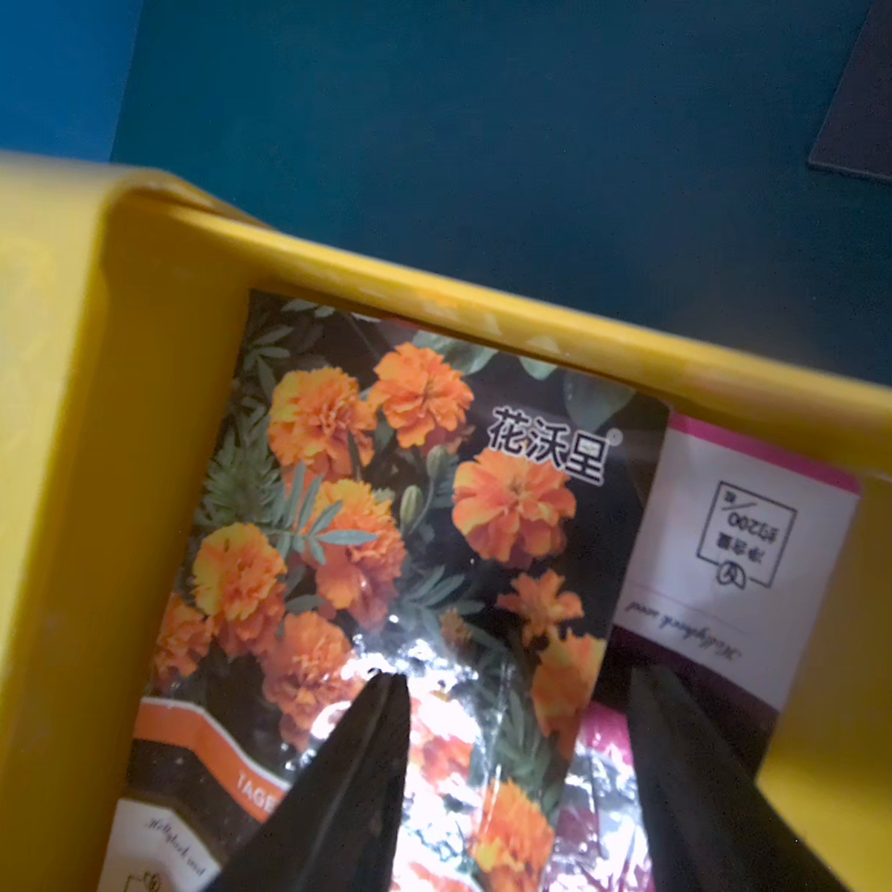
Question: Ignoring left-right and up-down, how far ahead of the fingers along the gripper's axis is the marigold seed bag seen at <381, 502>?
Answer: roughly 1.0 in

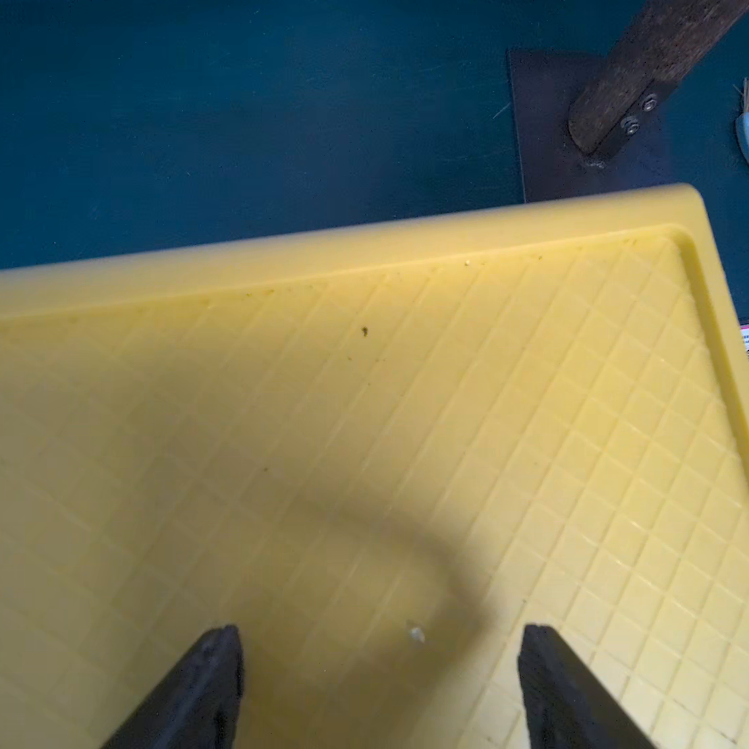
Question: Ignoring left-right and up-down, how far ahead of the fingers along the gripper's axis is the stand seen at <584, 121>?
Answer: roughly 13.4 in

